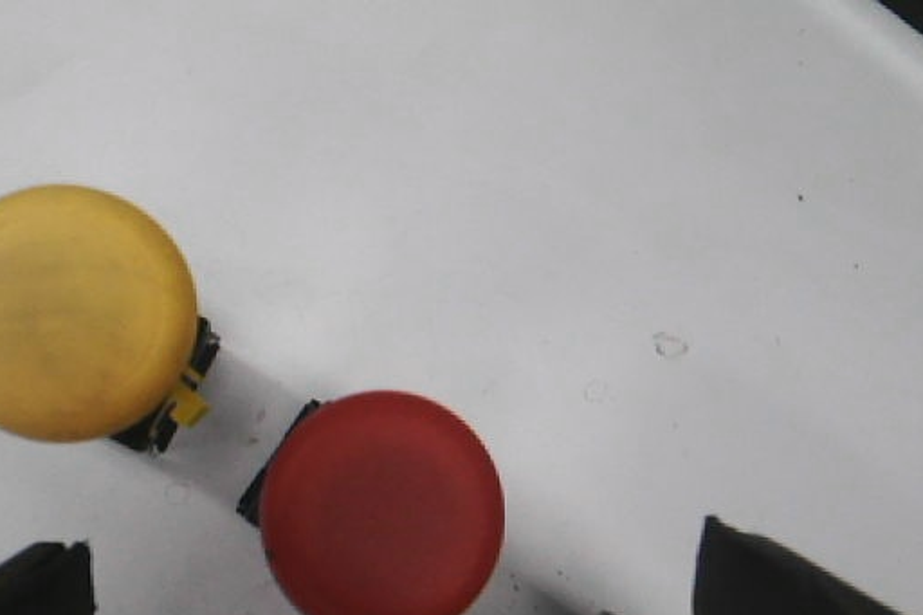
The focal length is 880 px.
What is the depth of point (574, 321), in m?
0.225
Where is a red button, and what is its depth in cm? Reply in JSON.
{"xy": [383, 504], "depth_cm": 13.8}
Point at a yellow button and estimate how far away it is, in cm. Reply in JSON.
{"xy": [62, 296], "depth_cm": 13.2}
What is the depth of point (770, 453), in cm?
23.1
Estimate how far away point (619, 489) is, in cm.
22.3
